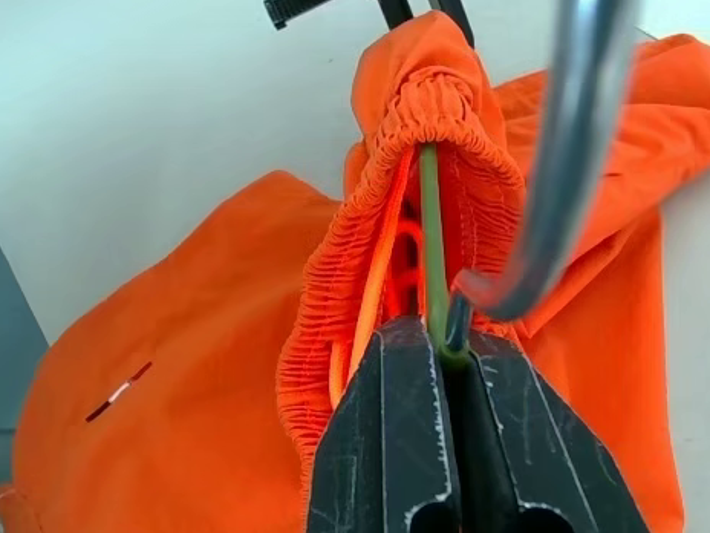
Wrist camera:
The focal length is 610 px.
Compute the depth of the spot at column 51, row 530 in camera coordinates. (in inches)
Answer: 9.2 in.
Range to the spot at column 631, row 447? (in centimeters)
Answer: 22.0 cm.
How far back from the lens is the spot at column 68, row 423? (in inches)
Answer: 10.1 in.
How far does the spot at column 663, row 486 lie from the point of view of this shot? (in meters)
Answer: 0.211 m.
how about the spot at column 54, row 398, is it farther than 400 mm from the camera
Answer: Nope.
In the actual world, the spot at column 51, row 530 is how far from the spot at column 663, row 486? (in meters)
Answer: 0.233 m.
